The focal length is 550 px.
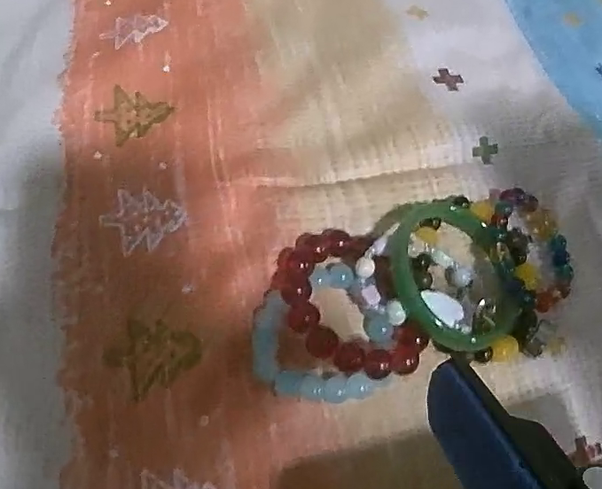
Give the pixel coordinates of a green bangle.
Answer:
(450, 282)

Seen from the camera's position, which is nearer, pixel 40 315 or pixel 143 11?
pixel 40 315

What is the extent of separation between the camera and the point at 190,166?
26.7 centimetres

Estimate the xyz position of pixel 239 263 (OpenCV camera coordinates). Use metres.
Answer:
(-0.028, 0.009, 0.245)

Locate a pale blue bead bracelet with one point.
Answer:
[299,379]

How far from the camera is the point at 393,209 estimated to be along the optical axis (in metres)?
0.271

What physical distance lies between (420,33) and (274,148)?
5.53 inches

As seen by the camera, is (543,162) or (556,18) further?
(556,18)

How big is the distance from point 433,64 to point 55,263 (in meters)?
0.248

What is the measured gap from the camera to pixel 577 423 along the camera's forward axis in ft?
0.752

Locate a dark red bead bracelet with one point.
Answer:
(332,301)

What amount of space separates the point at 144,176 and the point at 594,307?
242 mm

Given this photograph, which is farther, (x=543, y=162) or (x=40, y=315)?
(x=543, y=162)

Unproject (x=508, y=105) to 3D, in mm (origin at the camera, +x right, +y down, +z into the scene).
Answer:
(130, -82, 312)

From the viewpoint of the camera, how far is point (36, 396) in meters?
0.202

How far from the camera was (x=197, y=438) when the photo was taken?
8.05 inches

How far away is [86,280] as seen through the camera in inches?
9.05

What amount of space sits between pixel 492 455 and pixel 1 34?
1.159 ft

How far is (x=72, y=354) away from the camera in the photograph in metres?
0.212

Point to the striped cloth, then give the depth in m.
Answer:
(163, 127), 0.276 m

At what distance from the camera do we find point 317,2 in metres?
0.338
